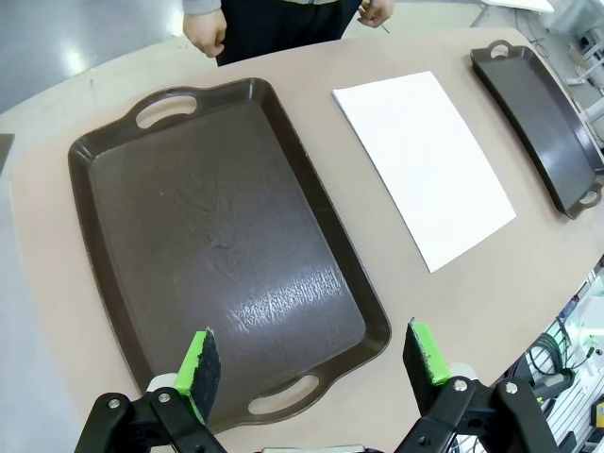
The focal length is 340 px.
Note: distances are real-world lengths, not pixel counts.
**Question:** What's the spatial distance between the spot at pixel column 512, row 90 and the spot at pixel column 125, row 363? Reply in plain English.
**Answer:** The segment joining the spot at pixel column 512, row 90 and the spot at pixel column 125, row 363 has a length of 0.833 m.

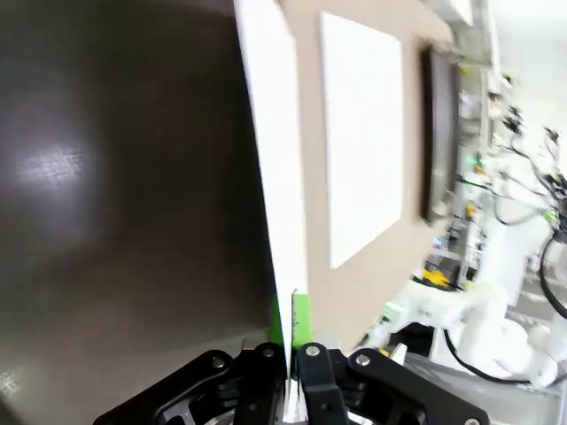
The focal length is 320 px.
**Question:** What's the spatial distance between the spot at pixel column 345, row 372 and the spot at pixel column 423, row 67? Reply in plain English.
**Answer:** The segment joining the spot at pixel column 345, row 372 and the spot at pixel column 423, row 67 has a length of 0.613 m.

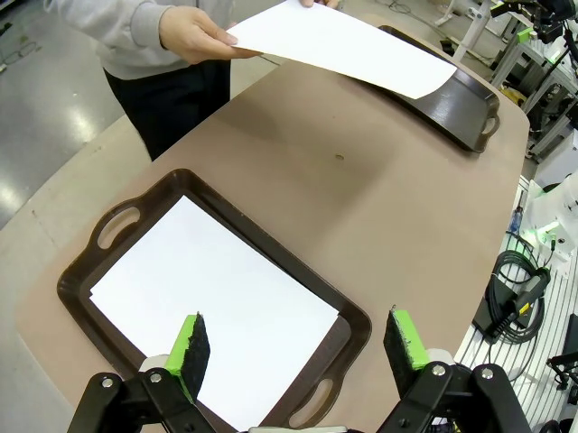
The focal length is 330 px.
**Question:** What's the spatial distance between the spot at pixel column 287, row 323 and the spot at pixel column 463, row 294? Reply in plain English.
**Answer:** The segment joining the spot at pixel column 287, row 323 and the spot at pixel column 463, row 294 has a length of 0.307 m.

